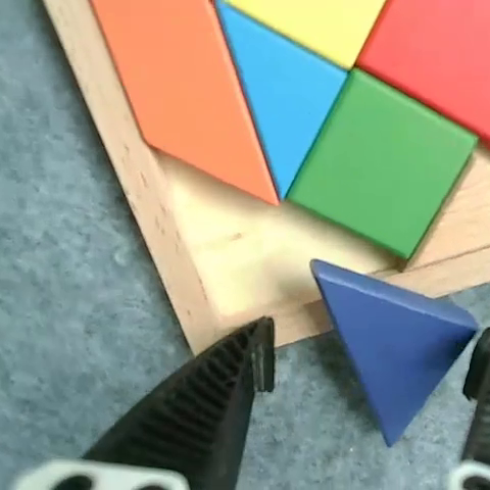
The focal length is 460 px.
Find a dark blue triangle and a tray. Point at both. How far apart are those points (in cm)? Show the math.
Dark blue triangle: at (402, 337), depth ~ 11.5 cm
Tray: at (161, 219), depth ~ 11.3 cm
Gap in the image plane ~ 6.6 cm
Depth gap = 11.5 - 11.3 = 0.2 cm
Distance = sqrt(gap in the image plane**2 + depth gap**2) = sqrt(6.6**2 + 0.2**2) = 6.6 cm
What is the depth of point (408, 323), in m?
0.113
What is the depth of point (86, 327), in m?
0.126
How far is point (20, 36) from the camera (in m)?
0.108
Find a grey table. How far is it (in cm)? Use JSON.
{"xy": [49, 305], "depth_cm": 12.4}
